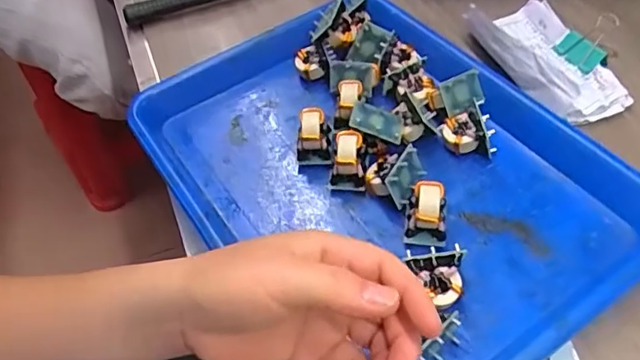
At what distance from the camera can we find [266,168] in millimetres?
403

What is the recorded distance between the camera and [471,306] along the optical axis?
32.3 centimetres

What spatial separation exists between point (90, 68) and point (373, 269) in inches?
29.46

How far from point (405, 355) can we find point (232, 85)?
11.39 inches

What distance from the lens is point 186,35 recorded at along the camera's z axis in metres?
0.55

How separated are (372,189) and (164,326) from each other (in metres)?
0.17

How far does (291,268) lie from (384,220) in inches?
5.77

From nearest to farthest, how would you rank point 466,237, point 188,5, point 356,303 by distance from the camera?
1. point 356,303
2. point 466,237
3. point 188,5

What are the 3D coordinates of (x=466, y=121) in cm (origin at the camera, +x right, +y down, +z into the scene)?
(10.7, -4.3, 38.9)

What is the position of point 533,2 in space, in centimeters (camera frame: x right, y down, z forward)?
(18.6, -15.5, 46.2)

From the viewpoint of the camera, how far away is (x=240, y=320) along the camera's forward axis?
0.25 metres

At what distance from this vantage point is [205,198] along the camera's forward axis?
38.1cm

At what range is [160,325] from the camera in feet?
0.84

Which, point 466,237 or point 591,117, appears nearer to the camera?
point 466,237

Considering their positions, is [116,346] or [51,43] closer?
[116,346]

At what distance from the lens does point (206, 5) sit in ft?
1.74

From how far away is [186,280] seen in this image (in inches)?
10.03

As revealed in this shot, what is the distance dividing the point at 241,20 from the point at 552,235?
38.0 centimetres

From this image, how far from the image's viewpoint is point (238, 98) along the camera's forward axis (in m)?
0.45

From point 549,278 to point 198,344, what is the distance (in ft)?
0.70

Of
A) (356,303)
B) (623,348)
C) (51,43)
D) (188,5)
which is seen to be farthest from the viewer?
(51,43)

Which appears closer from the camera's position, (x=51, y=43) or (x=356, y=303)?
(x=356, y=303)

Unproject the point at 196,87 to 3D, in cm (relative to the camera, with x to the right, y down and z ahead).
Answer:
(-10.3, -7.7, 44.0)
